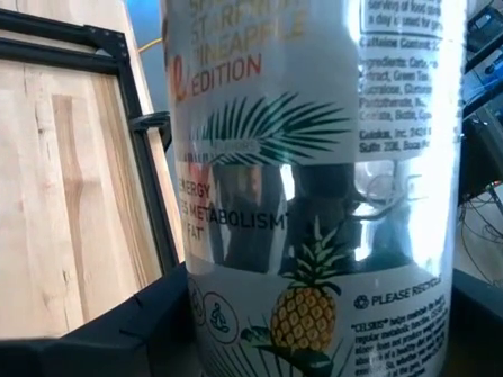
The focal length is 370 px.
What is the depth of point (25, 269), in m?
0.391
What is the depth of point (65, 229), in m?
0.433
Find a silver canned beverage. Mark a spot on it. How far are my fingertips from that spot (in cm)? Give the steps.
Where the fingertips would meet: at (320, 264), depth: about 10.9 cm
Silver canned beverage: at (314, 82), depth: about 6.1 cm
Ahead = object depth - fingertip depth = 6.1 - 10.9 = -4.8 cm
Right of the fingertips: about -0.6 cm
Down from the fingertips: about -3.8 cm
Straight-line distance = sqrt(ahead^2 + right^2 + down^2) = sqrt((-4.8)^2 + (-0.6)^2 + (-3.8)^2) = 6.2 cm
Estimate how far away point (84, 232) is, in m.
0.443
